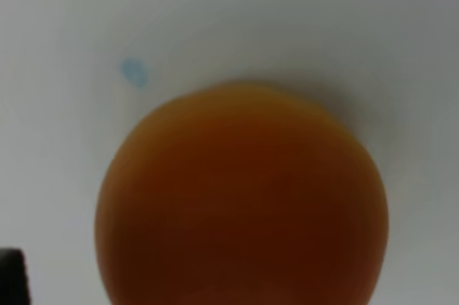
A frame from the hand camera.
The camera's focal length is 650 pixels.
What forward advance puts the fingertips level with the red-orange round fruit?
roughly 0.9 cm

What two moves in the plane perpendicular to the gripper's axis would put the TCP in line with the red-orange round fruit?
left 0.7 cm; up 0.6 cm

